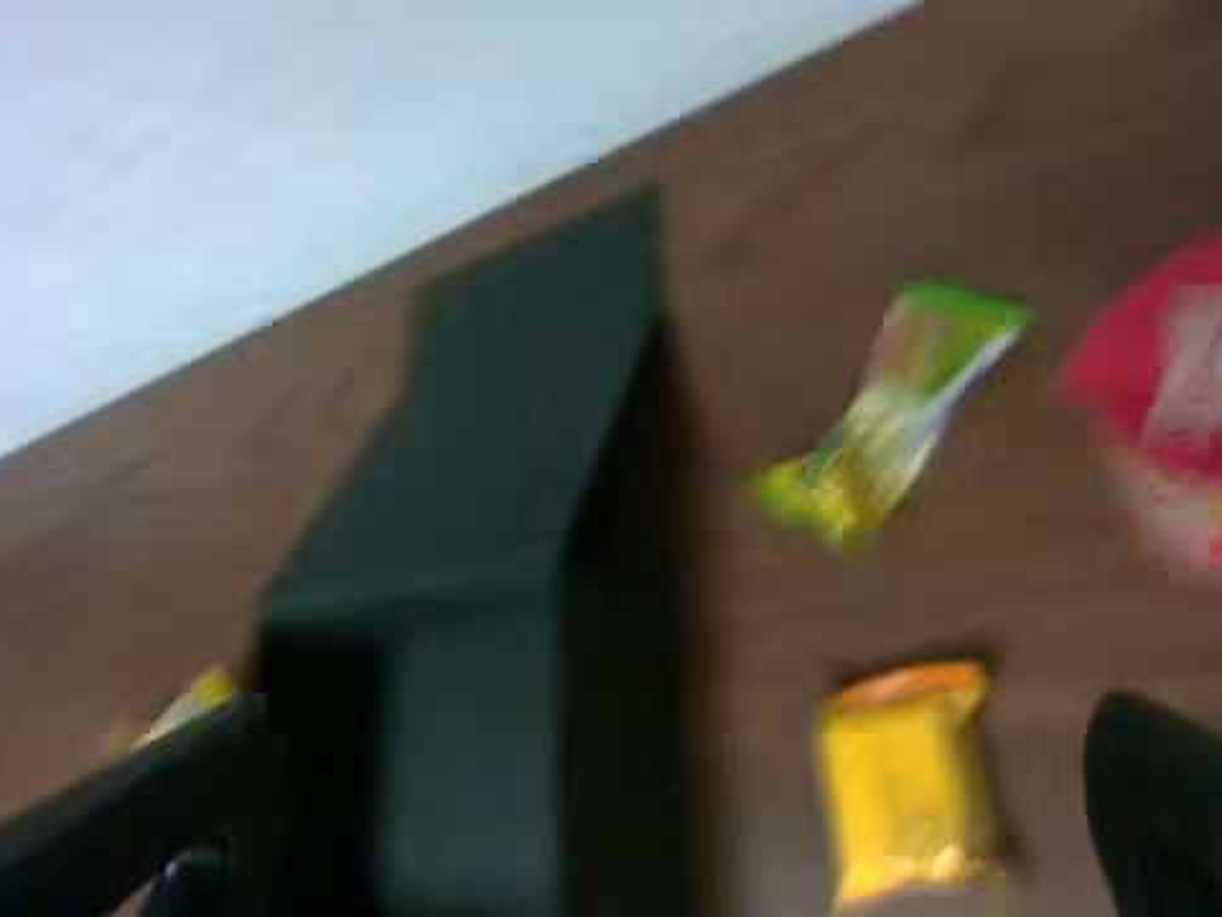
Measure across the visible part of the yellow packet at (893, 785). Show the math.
Real size ≈ 5.4 cm
Edge pixels: (827, 792), (984, 776)
Size in pixels = √((984 − 827)² + (792 − 776)²) = 158 px
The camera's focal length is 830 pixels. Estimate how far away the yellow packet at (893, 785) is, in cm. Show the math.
Depth = focal length × real size ÷ size in pixels = 830 × 5.4 ÷ 158 = 28.4 cm
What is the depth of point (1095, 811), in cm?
9.4
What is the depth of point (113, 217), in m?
0.575
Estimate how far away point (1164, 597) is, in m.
0.279
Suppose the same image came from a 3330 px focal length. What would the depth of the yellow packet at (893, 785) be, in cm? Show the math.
Depth = focal length × real size ÷ size in pixels = 3330 × 5.4 ÷ 158 = 113.8 cm
